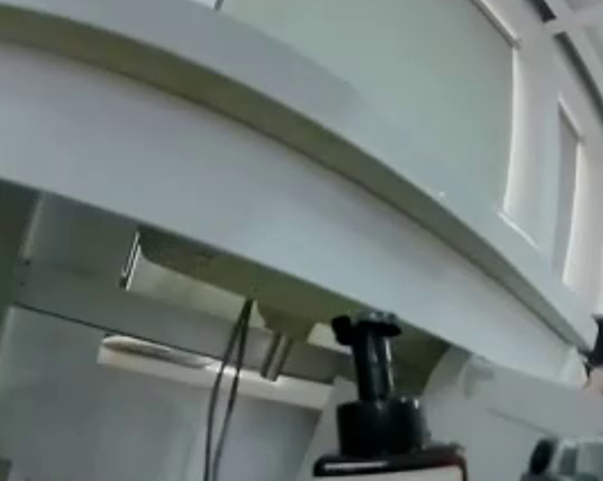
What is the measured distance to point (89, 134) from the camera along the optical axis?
186mm

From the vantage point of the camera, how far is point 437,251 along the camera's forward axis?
0.36m

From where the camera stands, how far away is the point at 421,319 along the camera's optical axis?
345mm

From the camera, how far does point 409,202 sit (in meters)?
0.32

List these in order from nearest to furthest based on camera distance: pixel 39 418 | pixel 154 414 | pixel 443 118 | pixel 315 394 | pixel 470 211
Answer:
1. pixel 470 211
2. pixel 39 418
3. pixel 154 414
4. pixel 315 394
5. pixel 443 118

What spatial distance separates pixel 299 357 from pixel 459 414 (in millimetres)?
426

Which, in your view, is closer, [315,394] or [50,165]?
[50,165]

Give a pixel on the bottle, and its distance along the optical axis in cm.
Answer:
[371,412], 15.8 cm

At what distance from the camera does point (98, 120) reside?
18.9cm

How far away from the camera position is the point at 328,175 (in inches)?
11.21

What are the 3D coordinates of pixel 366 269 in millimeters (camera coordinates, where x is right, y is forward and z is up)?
(56, 303, -24)

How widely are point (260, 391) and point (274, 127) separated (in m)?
0.68

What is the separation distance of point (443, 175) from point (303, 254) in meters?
0.15

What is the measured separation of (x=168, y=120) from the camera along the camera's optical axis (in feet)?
0.70

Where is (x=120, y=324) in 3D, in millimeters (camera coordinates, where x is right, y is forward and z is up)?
(-329, 554, -147)

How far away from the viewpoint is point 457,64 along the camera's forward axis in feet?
4.97

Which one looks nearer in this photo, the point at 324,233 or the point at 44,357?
the point at 324,233

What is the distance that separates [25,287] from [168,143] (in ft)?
1.59
